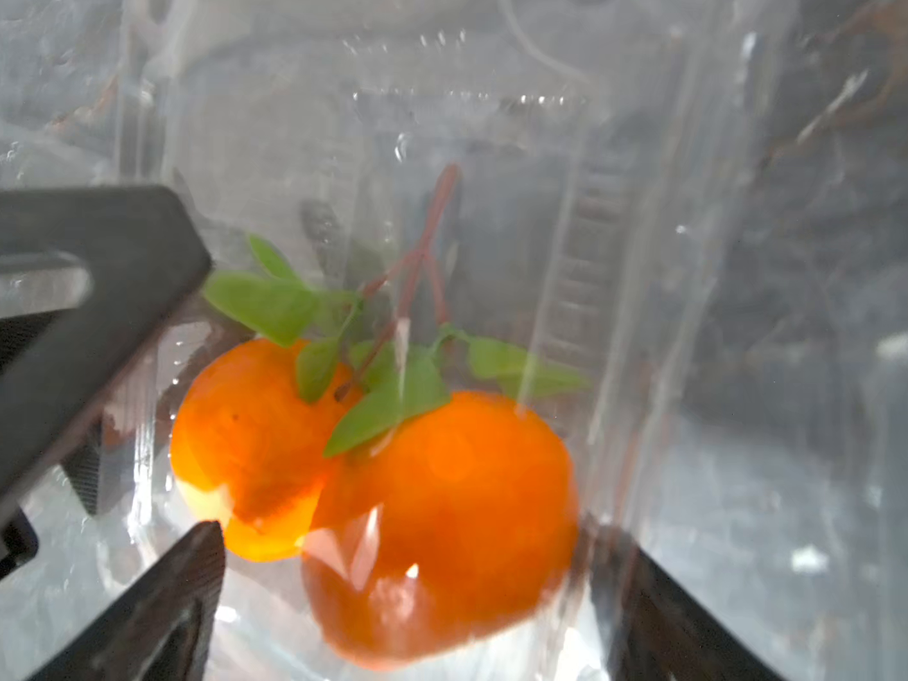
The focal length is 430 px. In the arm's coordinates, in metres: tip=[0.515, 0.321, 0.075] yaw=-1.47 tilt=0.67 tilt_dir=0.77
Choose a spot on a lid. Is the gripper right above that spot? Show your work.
Lid: at (352, 44)
Going straight down, the gripper lands at: (414, 542)
Error right in the picture ≈ -0.050 m
Error up in the picture ≈ 0.144 m
Picture right, in the arm's axes = (cos(yaw), sin(yaw)) = (cos(-1.47), sin(-1.47)) = (0.101, -0.995)
Picture up, in the arm's axes = (-sin(yaw), cos(yaw)) = (0.995, 0.101)
Move = error right × picture right + error up × picture up = -0.050 × (0.101, -0.995) + 0.144 × (0.995, 0.101) = (0.138, 0.064) m
Goal = tip + move = (0.515, 0.321) + (0.138, 0.064) = (0.653, 0.385) m
Length of the move = √(0.138² + 0.064²) = 0.152 m
Lined up (within 0.02 m)? 0.152 ≥ 0.02, so no
